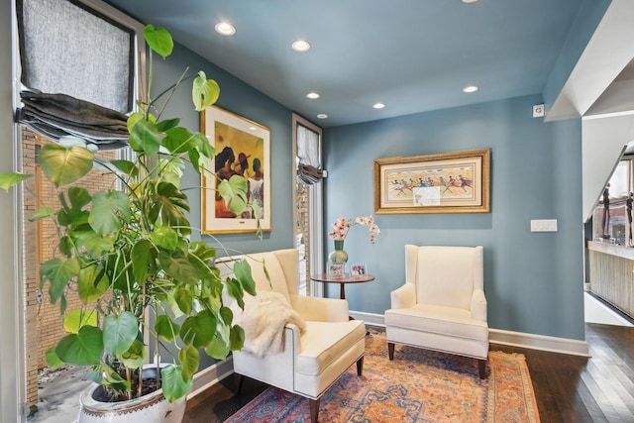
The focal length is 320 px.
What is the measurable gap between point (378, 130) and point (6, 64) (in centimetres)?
334

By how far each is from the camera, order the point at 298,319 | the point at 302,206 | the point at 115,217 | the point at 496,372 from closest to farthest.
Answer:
1. the point at 115,217
2. the point at 298,319
3. the point at 496,372
4. the point at 302,206

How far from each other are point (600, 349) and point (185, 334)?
3845mm

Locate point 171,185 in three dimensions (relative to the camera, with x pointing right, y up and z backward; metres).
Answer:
(-0.53, 0.09, -1.17)

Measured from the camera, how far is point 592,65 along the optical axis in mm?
2053

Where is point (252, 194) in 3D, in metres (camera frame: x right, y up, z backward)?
(-0.60, 0.16, -2.97)

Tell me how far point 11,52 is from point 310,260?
3268mm

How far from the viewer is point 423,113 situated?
145 inches

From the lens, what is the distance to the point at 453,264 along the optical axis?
3.21m

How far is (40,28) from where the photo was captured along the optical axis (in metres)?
1.59

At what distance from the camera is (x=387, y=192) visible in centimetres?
387

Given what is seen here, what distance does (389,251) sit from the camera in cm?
385

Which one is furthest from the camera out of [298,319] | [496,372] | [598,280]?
[598,280]

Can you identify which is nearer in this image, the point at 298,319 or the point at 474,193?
the point at 298,319

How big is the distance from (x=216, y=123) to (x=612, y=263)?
221 inches

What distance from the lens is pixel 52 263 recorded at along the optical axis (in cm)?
98

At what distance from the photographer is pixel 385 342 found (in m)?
3.29

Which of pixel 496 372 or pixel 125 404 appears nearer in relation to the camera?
pixel 125 404

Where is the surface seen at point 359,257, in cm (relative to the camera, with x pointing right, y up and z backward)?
(53, -58, -403)

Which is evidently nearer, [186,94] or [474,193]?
[186,94]

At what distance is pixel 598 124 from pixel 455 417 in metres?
3.44

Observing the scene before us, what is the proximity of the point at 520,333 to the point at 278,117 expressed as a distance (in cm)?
332

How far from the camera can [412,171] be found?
12.2 ft
